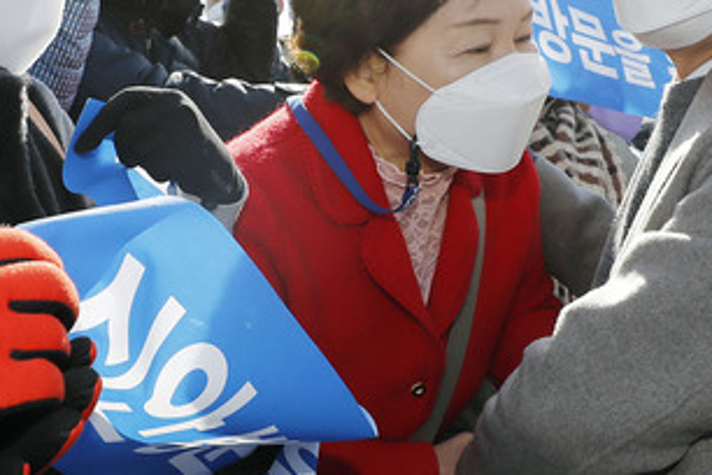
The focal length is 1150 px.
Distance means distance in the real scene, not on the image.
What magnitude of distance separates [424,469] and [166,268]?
2.24 feet

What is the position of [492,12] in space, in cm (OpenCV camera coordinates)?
(26, -43, 219)

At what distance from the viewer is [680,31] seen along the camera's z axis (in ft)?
6.46

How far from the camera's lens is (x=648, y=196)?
1.79 m

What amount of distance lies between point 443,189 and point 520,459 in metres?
0.83

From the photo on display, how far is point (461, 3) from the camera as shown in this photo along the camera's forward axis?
2185 millimetres

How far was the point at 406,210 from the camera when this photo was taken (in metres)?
2.29

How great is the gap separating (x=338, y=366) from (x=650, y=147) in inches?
26.6

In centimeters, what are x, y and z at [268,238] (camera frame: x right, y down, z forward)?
(-15, 0, 205)

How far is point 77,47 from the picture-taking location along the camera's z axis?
2.67 metres

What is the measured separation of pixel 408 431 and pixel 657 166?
678 millimetres

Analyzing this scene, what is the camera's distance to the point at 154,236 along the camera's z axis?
1373mm

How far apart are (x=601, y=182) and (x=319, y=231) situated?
59.4 inches

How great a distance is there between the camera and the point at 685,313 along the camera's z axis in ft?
4.77

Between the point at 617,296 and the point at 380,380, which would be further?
the point at 380,380

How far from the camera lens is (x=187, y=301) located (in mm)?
1393

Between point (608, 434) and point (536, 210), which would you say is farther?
point (536, 210)

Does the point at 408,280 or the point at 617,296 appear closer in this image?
the point at 617,296

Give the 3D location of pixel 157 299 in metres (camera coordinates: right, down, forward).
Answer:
(-0.23, 0.07, 1.39)

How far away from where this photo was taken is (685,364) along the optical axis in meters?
1.45

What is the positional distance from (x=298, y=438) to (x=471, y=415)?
0.86 m
